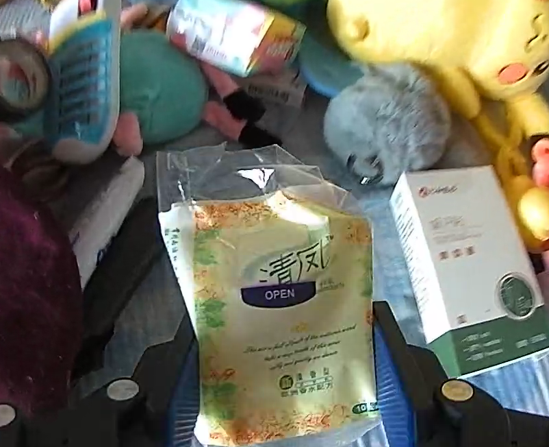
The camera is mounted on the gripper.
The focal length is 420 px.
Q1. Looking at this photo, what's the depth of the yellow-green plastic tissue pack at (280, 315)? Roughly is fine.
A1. 10cm

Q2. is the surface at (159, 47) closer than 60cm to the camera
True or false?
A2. true

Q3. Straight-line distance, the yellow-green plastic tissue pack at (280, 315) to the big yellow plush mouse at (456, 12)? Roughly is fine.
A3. 26cm

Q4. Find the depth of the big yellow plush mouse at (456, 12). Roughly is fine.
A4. 25cm

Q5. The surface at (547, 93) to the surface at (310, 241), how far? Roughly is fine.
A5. 40cm

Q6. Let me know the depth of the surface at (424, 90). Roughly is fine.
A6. 27cm

